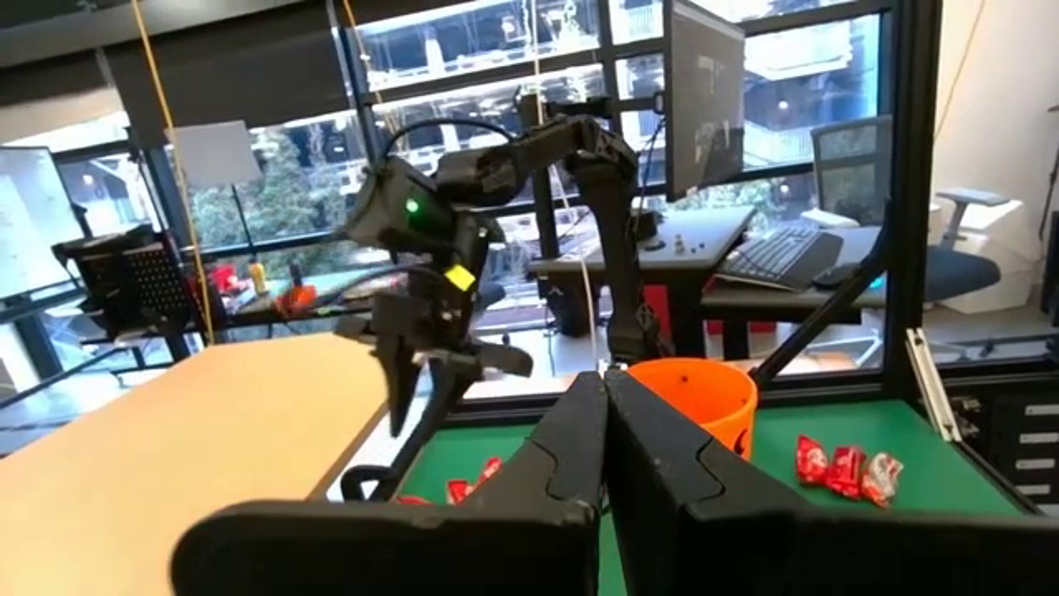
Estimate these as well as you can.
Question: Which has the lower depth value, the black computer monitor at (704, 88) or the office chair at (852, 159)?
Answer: The black computer monitor

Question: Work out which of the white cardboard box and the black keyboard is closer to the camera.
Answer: The black keyboard

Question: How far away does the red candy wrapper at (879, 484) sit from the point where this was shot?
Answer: 58.6 centimetres

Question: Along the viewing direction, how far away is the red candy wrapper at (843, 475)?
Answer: 60.6 centimetres

